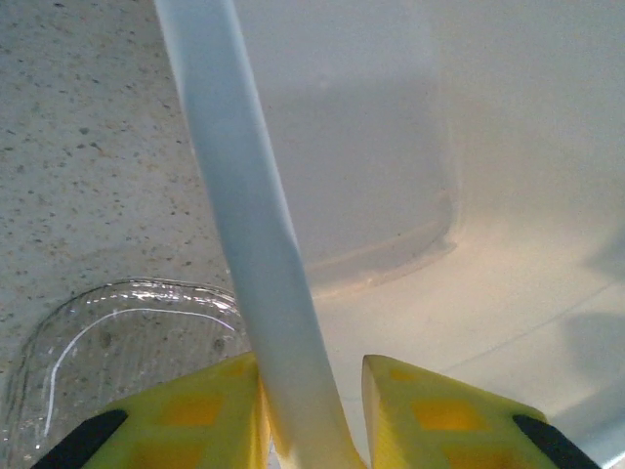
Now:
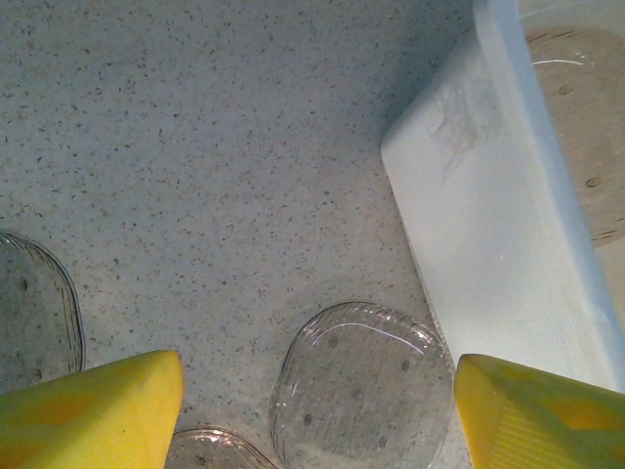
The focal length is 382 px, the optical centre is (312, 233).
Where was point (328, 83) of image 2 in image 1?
out of view
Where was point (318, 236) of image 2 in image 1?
[70, 195]
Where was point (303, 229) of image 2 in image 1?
[43, 183]
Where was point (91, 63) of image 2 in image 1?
out of view
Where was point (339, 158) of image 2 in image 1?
[105, 80]
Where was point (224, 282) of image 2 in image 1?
out of view
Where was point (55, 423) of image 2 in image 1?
on the gripper
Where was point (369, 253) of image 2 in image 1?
[154, 219]
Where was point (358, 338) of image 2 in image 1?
[137, 335]
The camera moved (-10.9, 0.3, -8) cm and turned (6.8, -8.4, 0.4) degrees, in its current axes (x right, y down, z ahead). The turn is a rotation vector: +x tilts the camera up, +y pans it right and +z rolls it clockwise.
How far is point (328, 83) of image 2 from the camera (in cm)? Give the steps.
In image 1: out of view, so can't triangulate
Estimated depth ≈ 32.7 cm
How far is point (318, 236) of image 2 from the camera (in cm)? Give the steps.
In image 1: (70, 195)
Lens distortion: small
With the camera's turn undone = (70, 195) rotated by (-6.8, 8.4, -0.4) degrees = (143, 243)
Disparity in x = 143 - 318 = -175 px
Pixels from centre = 143 - 312 = -169 px
Depth = (focal length × move right - pixels from centre × move ahead) / disparity = (382 × (-10.9) - (-169) × (-8)) / (-175) = (-4163.8 - 1352) / (-175) = -5515.8 / (-175) = 31.5 cm
